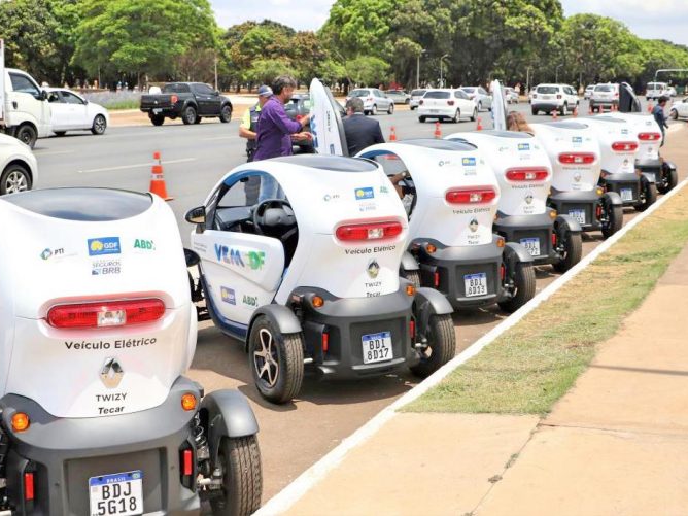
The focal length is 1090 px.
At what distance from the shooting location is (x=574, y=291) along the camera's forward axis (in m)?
10.3

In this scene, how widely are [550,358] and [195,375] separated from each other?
2554 millimetres

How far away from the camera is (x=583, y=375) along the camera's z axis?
708cm

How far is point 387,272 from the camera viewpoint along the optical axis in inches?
293

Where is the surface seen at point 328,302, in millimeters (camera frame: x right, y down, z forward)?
(-105, 293, 7191)

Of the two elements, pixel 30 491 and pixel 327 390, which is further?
pixel 327 390

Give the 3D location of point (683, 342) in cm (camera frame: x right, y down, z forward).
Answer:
(249, 62, 800)

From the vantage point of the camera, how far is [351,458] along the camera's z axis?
5719mm

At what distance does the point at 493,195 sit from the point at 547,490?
463cm

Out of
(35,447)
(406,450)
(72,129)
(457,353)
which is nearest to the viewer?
(35,447)

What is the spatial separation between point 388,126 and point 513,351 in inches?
1397

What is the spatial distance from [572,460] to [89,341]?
2.49 meters

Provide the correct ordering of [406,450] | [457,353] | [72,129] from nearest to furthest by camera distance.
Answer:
[406,450] → [457,353] → [72,129]

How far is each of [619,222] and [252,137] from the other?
499 centimetres

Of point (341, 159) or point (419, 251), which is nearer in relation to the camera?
point (341, 159)

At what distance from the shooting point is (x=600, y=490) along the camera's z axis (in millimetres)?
5034

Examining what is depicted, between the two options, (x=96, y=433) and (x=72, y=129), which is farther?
(x=72, y=129)

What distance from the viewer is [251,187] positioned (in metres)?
9.68

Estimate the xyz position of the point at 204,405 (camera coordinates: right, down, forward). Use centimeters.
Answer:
(-64, 68, 501)

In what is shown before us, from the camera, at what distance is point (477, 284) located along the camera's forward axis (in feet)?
30.3

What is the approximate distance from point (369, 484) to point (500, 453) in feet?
2.49

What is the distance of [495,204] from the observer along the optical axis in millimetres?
9401

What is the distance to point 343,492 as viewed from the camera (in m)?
5.22
